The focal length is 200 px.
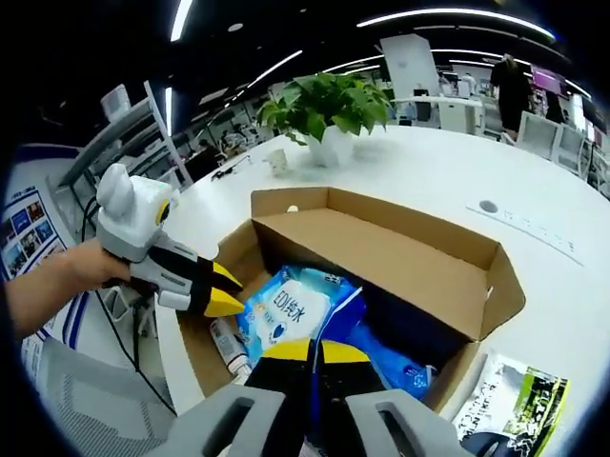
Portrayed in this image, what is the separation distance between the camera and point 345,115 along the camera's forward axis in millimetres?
429

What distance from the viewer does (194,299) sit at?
168 mm

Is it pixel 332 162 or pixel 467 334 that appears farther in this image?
pixel 332 162

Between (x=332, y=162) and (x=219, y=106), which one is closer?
(x=332, y=162)

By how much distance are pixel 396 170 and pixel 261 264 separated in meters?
0.391

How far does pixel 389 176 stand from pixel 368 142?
35.4 cm

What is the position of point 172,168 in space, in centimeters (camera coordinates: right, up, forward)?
(-147.6, 79.6, 162.1)

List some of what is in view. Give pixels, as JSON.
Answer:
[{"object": "printed packet", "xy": [510, 399]}]

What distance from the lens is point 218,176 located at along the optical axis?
1.033 meters

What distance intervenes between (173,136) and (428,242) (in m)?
6.921

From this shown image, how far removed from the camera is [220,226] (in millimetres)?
517

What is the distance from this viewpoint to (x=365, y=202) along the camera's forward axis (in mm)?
307

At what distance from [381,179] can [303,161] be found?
37.6cm

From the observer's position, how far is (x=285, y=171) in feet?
2.168

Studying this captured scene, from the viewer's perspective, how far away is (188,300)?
161 mm

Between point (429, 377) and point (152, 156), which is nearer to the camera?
point (429, 377)

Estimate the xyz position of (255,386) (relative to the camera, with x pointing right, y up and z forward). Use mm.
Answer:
(-21, -50, 57)

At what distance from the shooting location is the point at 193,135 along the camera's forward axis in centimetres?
471.9
